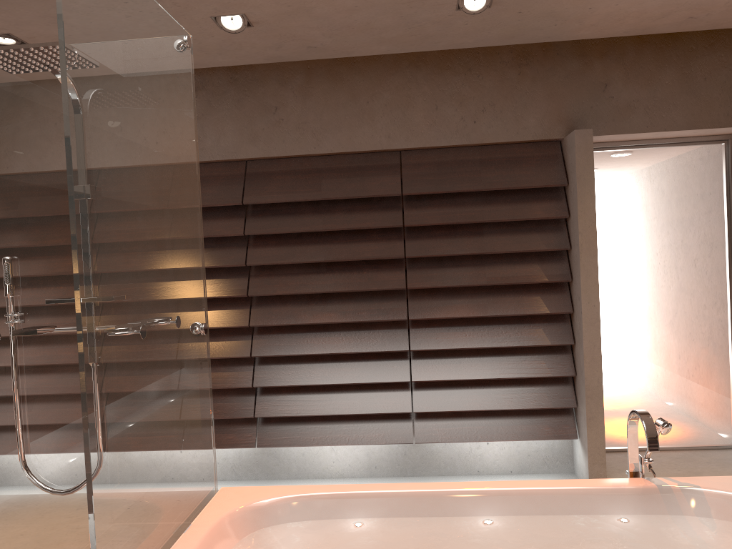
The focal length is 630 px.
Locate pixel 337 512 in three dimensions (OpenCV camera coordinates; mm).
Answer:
(-104, 853, 2269)

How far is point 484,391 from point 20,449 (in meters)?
2.51

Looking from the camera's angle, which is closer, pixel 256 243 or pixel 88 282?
pixel 88 282

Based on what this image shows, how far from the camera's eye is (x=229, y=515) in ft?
7.06

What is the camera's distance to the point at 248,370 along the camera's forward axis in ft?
13.1

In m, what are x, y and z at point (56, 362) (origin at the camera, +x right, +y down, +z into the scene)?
(-1.18, 0.34, 2.43)

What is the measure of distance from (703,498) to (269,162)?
9.73 feet

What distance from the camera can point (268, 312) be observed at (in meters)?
3.95

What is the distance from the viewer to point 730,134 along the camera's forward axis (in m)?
3.97

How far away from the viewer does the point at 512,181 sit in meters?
3.79

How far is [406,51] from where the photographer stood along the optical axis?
11.8 ft

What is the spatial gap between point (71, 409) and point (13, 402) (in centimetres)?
23

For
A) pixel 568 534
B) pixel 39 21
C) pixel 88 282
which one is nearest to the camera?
pixel 88 282

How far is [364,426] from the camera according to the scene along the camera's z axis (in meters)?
3.94

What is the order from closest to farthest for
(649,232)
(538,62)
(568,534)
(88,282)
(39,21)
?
(88,282), (568,534), (39,21), (538,62), (649,232)

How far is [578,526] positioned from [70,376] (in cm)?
192

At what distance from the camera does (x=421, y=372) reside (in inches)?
152

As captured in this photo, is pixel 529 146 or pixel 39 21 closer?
pixel 39 21

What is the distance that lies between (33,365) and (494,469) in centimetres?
276

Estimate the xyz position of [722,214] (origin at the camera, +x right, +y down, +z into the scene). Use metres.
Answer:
(2.26, -0.38, 4.03)

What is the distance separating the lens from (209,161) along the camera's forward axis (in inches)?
158

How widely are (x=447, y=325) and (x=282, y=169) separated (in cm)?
142

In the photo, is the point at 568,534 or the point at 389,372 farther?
the point at 389,372
